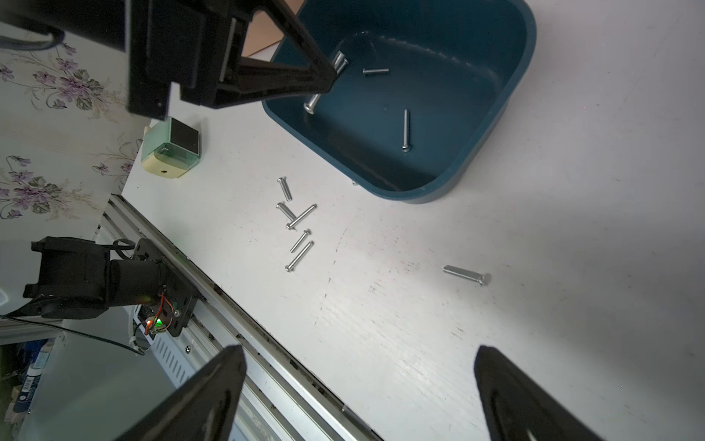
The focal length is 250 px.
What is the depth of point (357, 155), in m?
0.282
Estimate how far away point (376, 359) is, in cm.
23.4
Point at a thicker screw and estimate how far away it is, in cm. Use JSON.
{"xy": [290, 267], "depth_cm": 29.3}
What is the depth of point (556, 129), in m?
0.202
